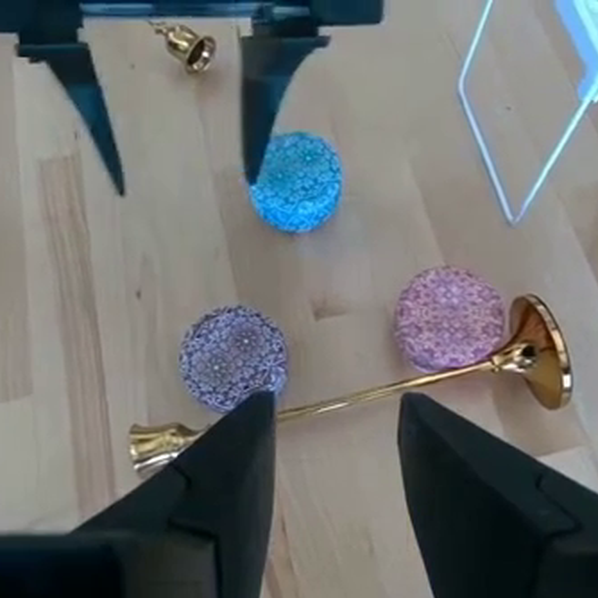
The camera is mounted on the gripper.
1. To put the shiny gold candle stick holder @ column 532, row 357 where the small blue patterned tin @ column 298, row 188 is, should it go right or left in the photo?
left
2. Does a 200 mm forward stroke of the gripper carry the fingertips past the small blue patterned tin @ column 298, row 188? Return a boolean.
false
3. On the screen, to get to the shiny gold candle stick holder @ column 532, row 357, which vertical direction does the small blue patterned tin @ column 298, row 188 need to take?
down
